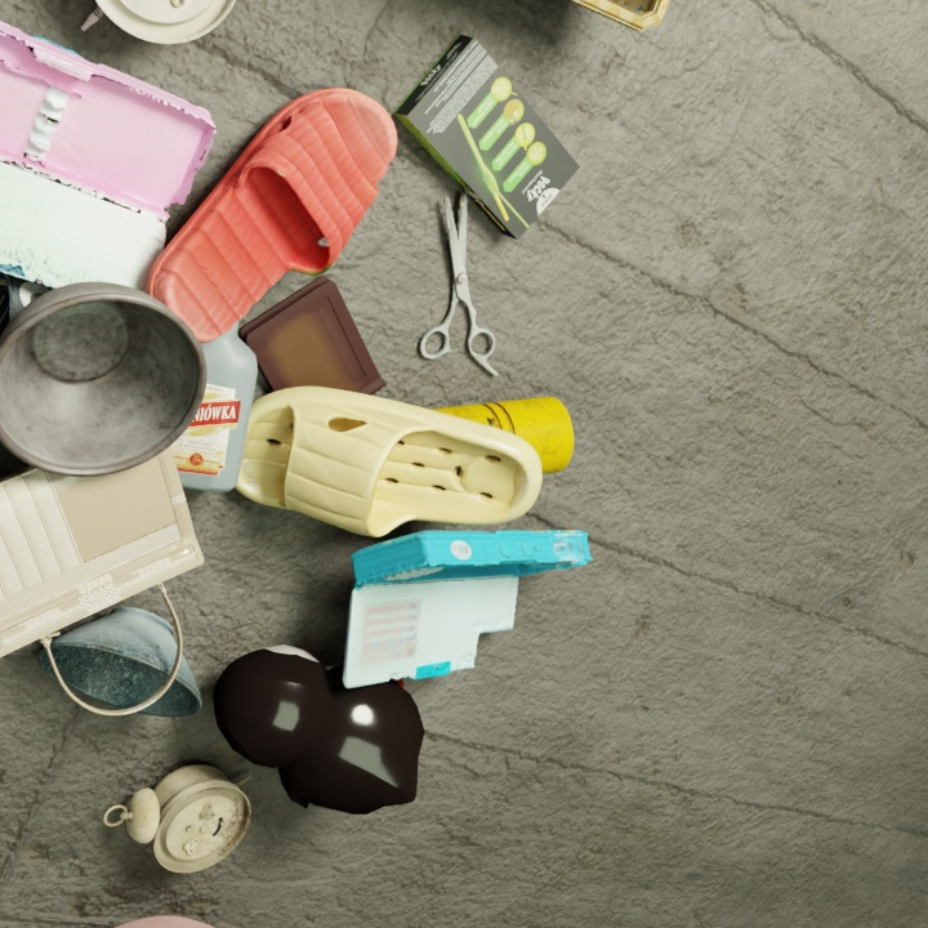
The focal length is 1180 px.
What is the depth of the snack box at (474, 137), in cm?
95.3
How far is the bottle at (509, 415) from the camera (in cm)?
103.2
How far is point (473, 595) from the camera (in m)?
1.01
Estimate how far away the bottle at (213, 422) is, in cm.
91.5
